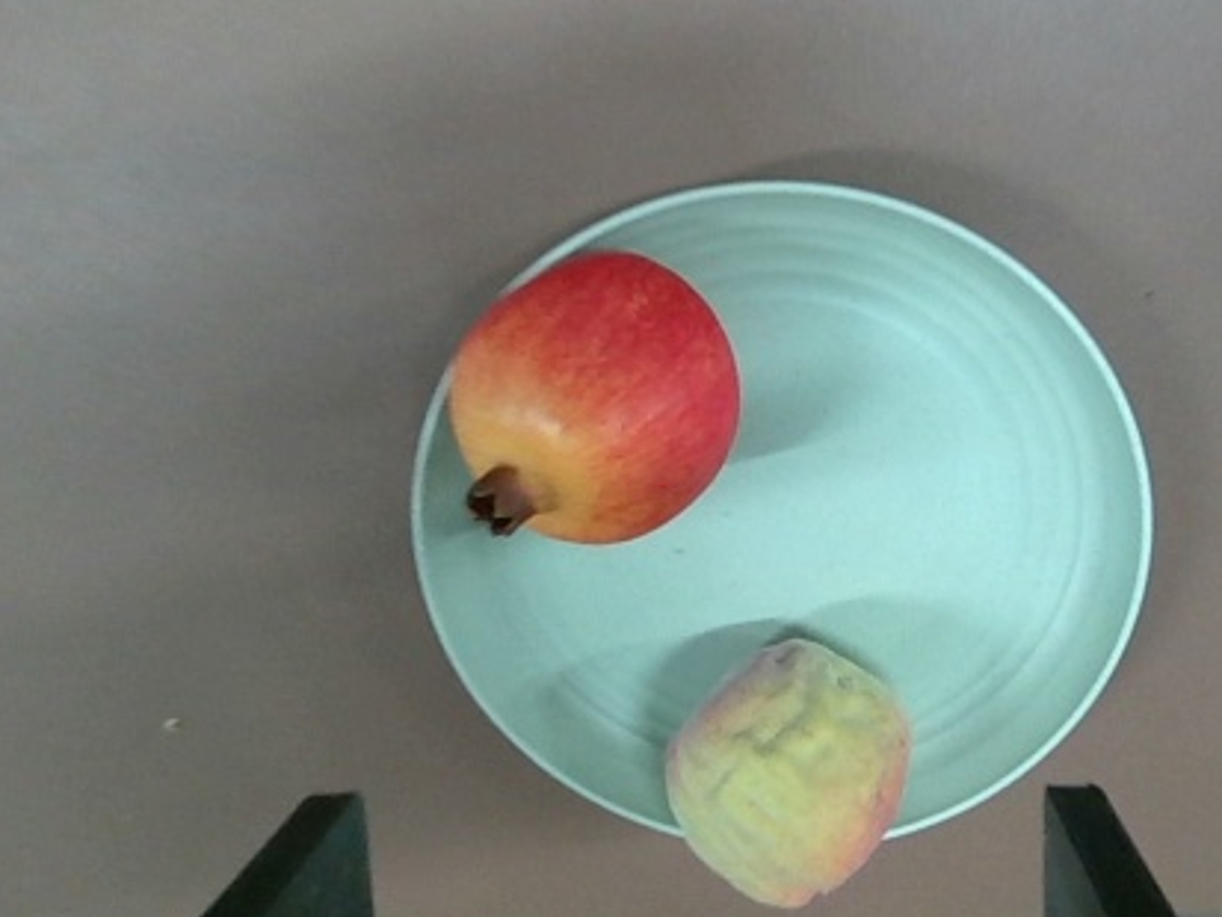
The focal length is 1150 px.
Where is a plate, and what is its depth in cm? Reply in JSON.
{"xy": [930, 498], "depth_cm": 37.0}
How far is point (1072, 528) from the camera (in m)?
0.364
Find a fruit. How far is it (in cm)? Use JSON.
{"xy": [593, 409], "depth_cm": 28.6}
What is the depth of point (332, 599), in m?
0.395
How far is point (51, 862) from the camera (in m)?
0.438
